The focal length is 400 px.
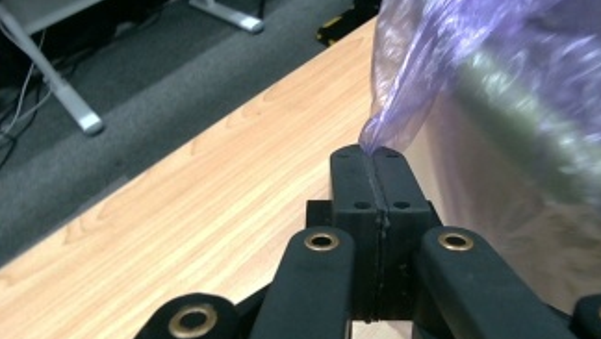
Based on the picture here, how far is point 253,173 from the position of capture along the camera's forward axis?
34.0 centimetres

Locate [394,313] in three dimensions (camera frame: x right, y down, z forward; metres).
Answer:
(0.022, 0.033, 0.090)

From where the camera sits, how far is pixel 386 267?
0.09m

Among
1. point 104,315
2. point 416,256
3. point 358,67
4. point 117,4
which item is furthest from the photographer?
point 117,4

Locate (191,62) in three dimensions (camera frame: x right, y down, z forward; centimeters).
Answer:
(-43.6, -43.6, 167.3)

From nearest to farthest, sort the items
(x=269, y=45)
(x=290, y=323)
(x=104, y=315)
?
(x=290, y=323) → (x=104, y=315) → (x=269, y=45)

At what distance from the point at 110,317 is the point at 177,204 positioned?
0.09 m

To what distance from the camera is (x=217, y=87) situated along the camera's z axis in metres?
1.53

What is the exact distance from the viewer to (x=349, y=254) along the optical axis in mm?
73

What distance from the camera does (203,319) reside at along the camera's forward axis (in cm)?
6.3

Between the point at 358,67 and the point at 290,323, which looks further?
the point at 358,67

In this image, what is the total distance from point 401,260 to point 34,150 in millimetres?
1668

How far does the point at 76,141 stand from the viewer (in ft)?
4.79

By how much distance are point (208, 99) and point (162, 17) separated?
2.414 ft

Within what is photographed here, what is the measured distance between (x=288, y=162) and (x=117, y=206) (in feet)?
0.47

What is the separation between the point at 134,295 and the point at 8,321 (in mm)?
89

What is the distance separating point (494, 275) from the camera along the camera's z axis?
0.213ft

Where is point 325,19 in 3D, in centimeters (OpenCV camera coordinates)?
(11.0, -64.5, 172.9)

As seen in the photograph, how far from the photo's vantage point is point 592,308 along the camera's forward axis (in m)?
0.06

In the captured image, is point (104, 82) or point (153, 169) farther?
point (104, 82)

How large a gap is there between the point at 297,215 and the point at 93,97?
157.4 cm

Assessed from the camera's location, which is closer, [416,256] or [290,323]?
[290,323]

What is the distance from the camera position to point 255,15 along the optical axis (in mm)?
1806
